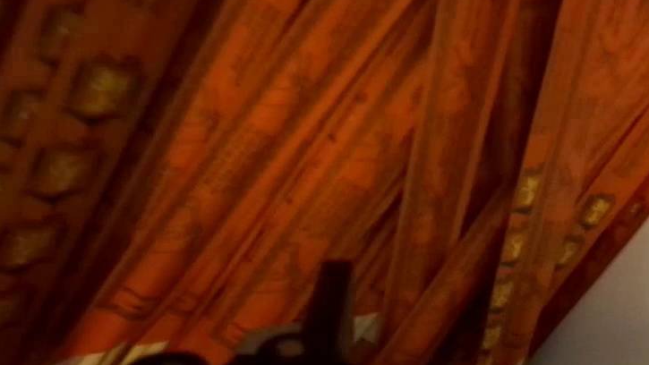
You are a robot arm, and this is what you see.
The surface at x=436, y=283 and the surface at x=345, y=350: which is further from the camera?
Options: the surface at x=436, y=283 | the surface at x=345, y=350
the surface at x=436, y=283
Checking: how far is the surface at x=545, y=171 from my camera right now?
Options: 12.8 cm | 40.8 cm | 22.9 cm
22.9 cm
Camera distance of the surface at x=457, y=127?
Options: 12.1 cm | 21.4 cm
21.4 cm
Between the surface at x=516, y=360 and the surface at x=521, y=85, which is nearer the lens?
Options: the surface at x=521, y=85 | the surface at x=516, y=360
the surface at x=521, y=85
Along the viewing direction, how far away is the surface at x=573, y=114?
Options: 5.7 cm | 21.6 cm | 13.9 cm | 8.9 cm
21.6 cm
